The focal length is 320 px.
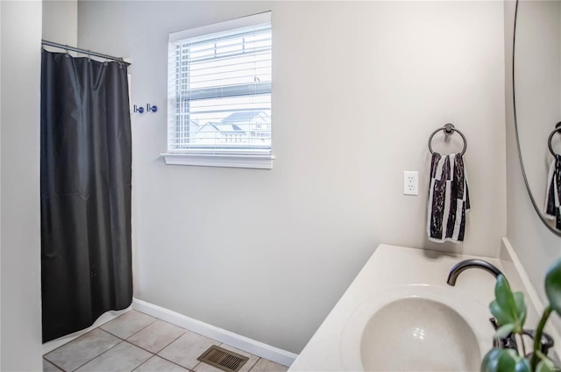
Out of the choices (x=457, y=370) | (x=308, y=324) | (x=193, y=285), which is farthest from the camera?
(x=193, y=285)

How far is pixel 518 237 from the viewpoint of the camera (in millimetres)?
1148

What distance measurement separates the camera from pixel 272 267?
2.09m

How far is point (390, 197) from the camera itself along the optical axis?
1.70 meters

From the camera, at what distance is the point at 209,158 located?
7.38 feet

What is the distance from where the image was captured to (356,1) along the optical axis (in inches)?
68.1

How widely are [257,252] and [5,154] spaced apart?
1.42 meters

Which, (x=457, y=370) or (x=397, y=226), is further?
(x=397, y=226)

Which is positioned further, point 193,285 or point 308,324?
point 193,285

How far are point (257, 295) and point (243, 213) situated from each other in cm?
56

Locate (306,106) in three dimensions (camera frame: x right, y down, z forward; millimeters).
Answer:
(154, -474, 1897)

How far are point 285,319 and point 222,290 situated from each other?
20.7 inches

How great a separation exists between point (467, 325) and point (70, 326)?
8.34ft

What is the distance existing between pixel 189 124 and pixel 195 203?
0.61 meters

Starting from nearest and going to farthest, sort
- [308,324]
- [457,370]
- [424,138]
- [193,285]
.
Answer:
1. [457,370]
2. [424,138]
3. [308,324]
4. [193,285]

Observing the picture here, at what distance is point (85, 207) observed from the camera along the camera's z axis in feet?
7.72

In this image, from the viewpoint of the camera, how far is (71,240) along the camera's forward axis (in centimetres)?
229

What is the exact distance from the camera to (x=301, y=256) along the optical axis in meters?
1.99

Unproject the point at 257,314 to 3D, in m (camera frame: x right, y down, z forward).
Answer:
(-0.16, 0.87, 2.16)

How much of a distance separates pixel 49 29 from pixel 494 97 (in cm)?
334

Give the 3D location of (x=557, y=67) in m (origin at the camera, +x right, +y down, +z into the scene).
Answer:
(0.57, -0.25, 0.66)

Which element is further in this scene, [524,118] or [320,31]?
[320,31]

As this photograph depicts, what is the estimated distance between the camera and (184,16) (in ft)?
7.66
